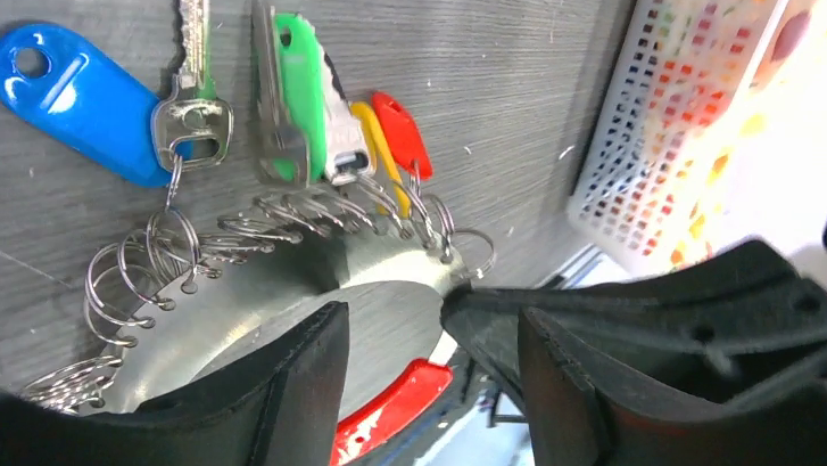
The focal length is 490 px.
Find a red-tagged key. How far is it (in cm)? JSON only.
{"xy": [420, 384], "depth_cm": 17.4}
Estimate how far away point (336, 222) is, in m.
0.141
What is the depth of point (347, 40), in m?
0.173
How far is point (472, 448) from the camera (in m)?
0.566
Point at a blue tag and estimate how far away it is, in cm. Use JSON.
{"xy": [82, 99], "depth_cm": 11.2}
